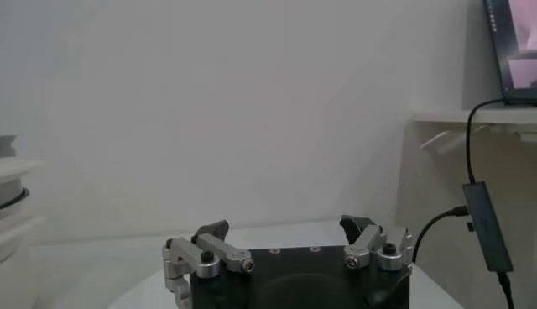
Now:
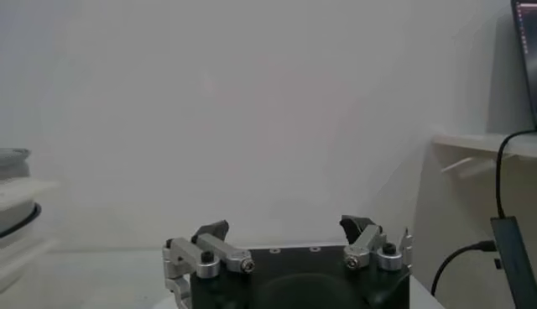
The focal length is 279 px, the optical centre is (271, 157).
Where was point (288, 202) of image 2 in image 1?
[274, 183]
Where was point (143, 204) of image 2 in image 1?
[132, 190]
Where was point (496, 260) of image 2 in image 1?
[468, 224]
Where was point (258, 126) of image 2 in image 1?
[242, 109]
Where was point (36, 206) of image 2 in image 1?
[24, 190]
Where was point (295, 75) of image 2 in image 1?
[276, 58]
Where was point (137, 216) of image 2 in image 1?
[126, 202]
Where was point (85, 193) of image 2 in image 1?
[72, 182]
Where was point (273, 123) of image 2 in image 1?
[256, 105]
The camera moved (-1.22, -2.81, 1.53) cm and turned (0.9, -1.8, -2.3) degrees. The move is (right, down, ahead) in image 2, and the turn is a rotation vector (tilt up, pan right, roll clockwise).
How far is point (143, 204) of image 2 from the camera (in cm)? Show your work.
Same point in image 1: (132, 190)
Lens distortion: small
Corrected for the turn = (132, 190) rotated by (-0.9, 1.8, 2.3) degrees = (141, 189)
Disparity in y = 189 - 204 = -15 px
Pixels from centre = 189 - 157 = 32 px
Depth = (focal length * move down - pixels from centre * move ahead) / disparity = (279 * (-2.81) - 32 * 1.53) / (-15) = (-783.99 - 48.96) / (-15) = -832.95 / (-15) = 55.5 cm
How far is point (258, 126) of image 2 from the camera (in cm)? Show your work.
Same point in image 1: (242, 109)
Lens distortion: small
Corrected for the turn = (242, 109) rotated by (-0.9, 1.8, 2.3) degrees = (253, 113)
Disparity in y = 113 - 126 = -13 px
Pixels from centre = 113 - 157 = -44 px
Depth = (focal length * move down - pixels from centre * move ahead) / disparity = (279 * (-2.81) - (-44) * 1.53) / (-13) = (-783.99 - (-67.32)) / (-13) = -716.67 / (-13) = 55.1 cm
